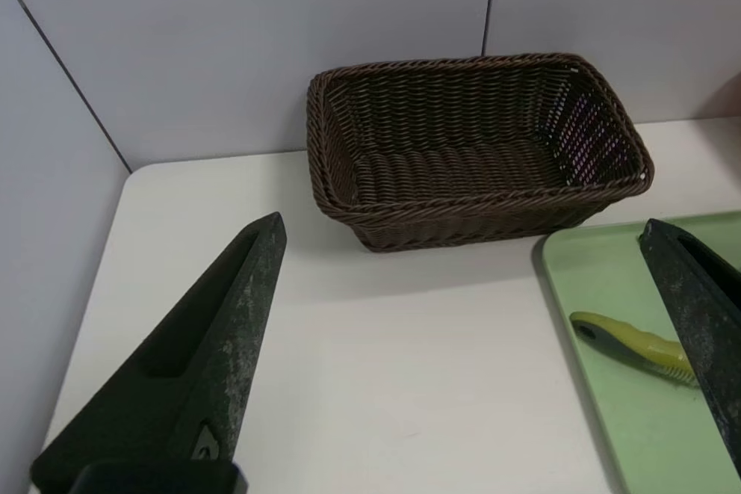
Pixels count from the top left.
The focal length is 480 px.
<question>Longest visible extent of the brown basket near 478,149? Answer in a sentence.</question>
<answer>It measures roughly 296 mm.</answer>
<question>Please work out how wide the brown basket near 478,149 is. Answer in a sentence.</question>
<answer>That'd be about 189 mm.</answer>
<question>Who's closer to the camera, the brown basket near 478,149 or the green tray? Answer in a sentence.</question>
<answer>The green tray is closest.</answer>
